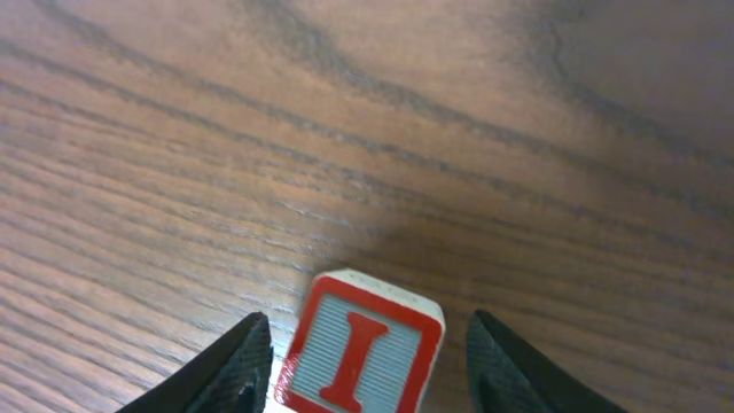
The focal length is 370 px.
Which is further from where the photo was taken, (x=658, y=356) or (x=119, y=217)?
(x=119, y=217)

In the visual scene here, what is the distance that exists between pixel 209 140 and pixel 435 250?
0.083 metres

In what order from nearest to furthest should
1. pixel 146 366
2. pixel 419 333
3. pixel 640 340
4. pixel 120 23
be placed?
pixel 419 333, pixel 640 340, pixel 146 366, pixel 120 23

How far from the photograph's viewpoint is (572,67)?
0.109m

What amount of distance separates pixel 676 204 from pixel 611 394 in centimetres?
5.3

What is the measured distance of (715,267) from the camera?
95 millimetres

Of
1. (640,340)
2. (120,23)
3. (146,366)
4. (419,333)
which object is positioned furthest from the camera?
(120,23)

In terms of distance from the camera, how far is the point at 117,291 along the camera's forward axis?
0.407 feet

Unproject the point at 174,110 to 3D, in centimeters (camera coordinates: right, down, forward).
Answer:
(-6.7, -3.3, 13.1)

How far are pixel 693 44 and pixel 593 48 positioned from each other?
0.026 metres

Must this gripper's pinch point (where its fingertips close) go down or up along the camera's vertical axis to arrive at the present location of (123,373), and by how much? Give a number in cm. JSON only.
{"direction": "down", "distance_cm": 2.0}

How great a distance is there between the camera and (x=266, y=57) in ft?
0.418

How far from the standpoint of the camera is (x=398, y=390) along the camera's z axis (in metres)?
0.074

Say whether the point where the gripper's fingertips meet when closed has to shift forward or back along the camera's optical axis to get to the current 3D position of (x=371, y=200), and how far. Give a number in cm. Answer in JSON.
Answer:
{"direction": "forward", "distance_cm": 1.9}

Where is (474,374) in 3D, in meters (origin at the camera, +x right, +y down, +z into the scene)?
(0.024, 0.037, 0.080)

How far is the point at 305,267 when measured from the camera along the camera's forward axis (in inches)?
4.49

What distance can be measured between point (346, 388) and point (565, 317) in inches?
2.48

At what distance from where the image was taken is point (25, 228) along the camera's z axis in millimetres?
134

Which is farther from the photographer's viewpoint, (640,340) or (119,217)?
(119,217)

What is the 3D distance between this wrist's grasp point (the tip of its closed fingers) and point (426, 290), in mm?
24

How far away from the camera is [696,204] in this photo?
98mm

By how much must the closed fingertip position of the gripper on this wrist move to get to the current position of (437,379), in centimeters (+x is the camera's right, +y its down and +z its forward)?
(2.1, 1.4, 0.8)

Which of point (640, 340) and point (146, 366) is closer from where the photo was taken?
point (640, 340)

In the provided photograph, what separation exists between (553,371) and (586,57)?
0.300ft

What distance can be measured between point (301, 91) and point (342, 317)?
0.078 m

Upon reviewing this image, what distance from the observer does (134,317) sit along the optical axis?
0.399 ft

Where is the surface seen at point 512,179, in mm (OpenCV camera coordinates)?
(43, -7, 108)
